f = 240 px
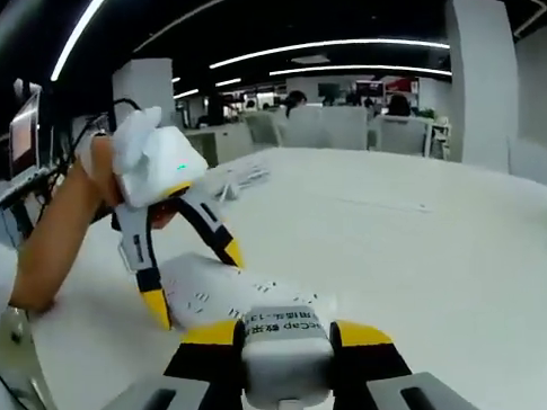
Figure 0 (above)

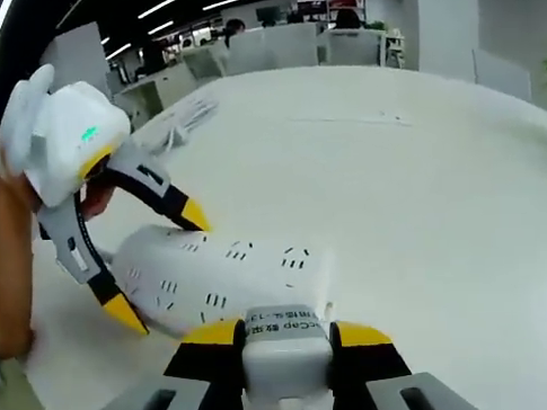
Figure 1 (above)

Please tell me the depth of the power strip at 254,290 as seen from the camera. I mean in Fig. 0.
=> It's roughly 0.224 m from the lens.
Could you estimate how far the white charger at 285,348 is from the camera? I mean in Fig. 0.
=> I'd say 0.072 m.
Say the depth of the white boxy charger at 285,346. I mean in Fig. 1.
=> 0.074 m, roughly.
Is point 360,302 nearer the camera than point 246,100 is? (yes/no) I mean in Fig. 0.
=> yes
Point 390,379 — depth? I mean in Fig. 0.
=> Looks like 0.052 m.
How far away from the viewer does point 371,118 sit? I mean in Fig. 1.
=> Maybe 0.382 m.
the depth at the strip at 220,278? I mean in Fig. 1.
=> I'd say 0.165 m.
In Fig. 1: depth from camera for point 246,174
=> 0.310 m from the camera.
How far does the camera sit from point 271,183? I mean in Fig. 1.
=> About 0.285 m from the camera.
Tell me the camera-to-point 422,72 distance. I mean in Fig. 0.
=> The camera is 3.738 m from point 422,72.
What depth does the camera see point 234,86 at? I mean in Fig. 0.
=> 5.066 m.
